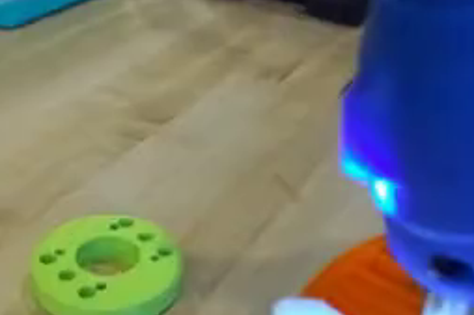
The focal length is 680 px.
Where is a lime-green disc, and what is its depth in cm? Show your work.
Position in the image: (109, 258)
Opposite edges: (32, 272), (181, 272)
Apparent span = 181 - 32 = 149 px
True span ≈ 8.6 cm
Depth = focal length · true span / apparent span = 680 · 8.6 / 149 = 39.2 cm
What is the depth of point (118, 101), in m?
0.61
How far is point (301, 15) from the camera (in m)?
0.82
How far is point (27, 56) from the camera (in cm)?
66.9
